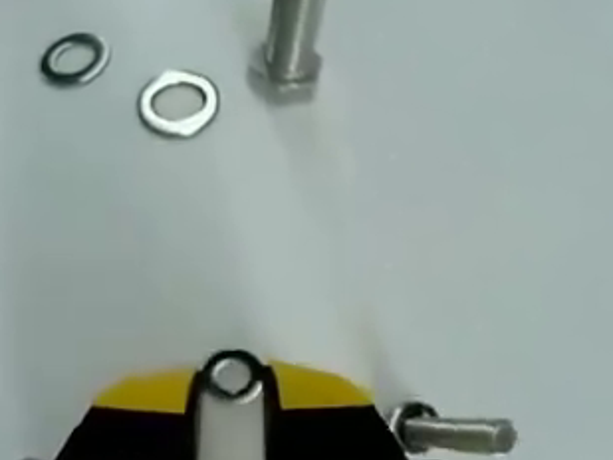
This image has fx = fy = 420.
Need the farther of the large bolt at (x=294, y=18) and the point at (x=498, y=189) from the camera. The point at (x=498, y=189), I'd say.
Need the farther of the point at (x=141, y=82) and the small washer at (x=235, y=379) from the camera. The point at (x=141, y=82), I'd say.
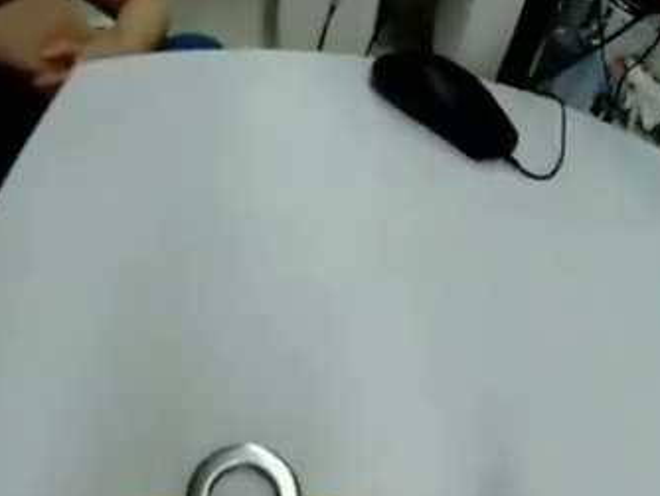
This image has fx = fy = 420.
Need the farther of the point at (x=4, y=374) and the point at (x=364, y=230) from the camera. The point at (x=364, y=230), I'd say.
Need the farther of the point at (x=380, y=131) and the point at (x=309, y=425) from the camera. The point at (x=380, y=131), I'd say.
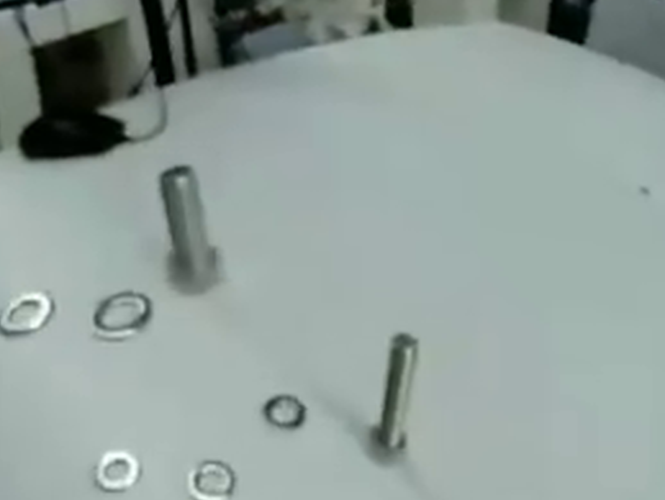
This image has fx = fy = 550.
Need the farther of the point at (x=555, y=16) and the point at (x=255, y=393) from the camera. The point at (x=555, y=16), I'd say.
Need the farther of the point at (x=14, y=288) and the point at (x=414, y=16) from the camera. The point at (x=414, y=16), I'd say.
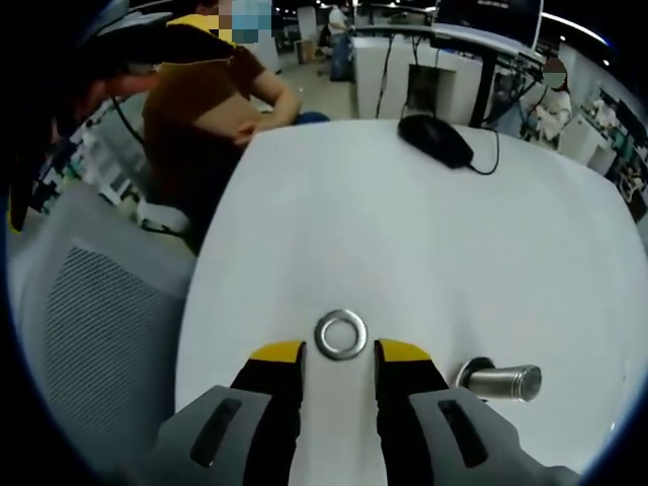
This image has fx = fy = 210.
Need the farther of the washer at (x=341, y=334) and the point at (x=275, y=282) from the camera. The point at (x=275, y=282), I'd say.
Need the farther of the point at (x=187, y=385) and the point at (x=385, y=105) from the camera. The point at (x=385, y=105), I'd say.
